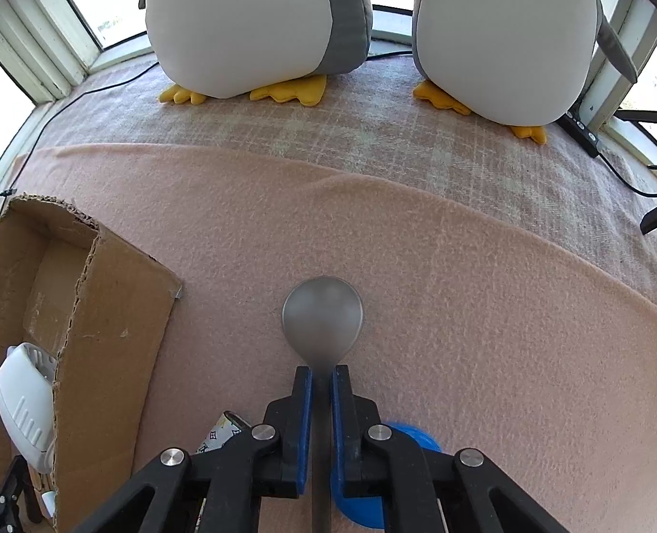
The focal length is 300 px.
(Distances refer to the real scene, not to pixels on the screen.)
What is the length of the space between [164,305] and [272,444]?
94 mm

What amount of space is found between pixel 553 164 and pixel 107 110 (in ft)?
1.402

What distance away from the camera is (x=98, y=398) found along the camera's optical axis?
0.083 meters

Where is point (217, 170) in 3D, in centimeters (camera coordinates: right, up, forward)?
(-6.8, 6.1, 16.8)

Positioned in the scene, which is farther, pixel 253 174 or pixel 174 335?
pixel 253 174

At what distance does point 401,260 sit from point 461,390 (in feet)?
0.221

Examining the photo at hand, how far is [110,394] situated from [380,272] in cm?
13.5

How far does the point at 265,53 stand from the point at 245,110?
0.048 meters

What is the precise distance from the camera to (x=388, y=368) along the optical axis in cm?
12.2

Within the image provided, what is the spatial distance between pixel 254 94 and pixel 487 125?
0.169 m

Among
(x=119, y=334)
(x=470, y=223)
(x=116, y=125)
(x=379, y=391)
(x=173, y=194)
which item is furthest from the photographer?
(x=116, y=125)

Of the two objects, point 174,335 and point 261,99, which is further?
point 261,99

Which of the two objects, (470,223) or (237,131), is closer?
(470,223)

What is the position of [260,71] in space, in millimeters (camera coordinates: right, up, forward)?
(-45, 136, 168)

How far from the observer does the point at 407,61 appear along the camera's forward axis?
20.3 centimetres

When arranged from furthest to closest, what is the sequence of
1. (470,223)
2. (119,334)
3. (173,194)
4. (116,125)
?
(116,125)
(173,194)
(470,223)
(119,334)

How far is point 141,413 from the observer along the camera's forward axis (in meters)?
0.119

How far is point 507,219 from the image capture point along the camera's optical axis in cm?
14.6

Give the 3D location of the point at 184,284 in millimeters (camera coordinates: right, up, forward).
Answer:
(-76, -8, 143)

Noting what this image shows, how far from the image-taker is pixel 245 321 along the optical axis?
0.134m

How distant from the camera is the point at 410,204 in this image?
14.9 cm

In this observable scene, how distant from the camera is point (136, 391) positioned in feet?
0.362

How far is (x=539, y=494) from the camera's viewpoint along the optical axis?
0.291 ft
